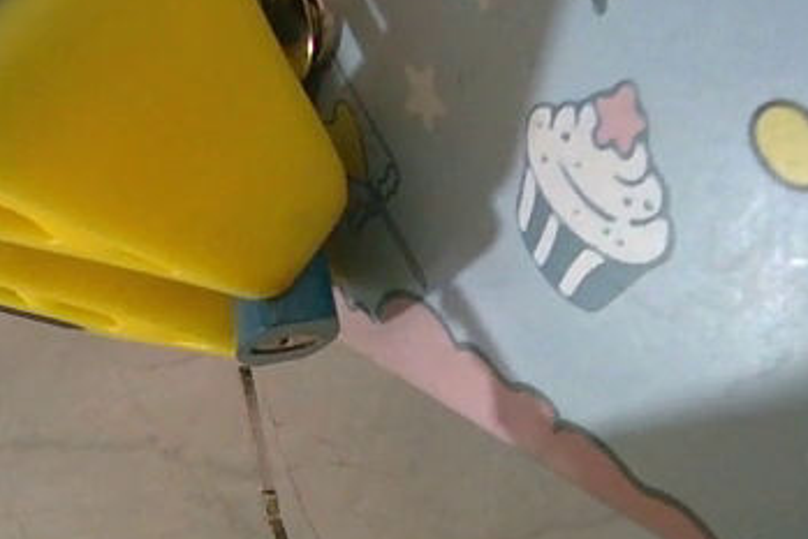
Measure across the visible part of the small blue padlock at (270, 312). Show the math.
Real span: about 1.1 cm
Endpoints: (236, 320), (334, 300)
Apparent span = sqrt((334 - 236)^2 + (320 - 300)^2) = 100 px
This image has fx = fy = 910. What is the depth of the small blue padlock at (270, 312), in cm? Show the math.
Depth = focal length * real span / apparent span = 910 * 1.1 / 100 = 10.0 cm
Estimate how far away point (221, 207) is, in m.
0.09
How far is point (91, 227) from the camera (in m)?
0.08
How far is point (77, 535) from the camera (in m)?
0.24
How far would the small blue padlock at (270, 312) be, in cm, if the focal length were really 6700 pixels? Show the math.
Depth = focal length * real span / apparent span = 6700 * 1.1 / 100 = 73.7 cm
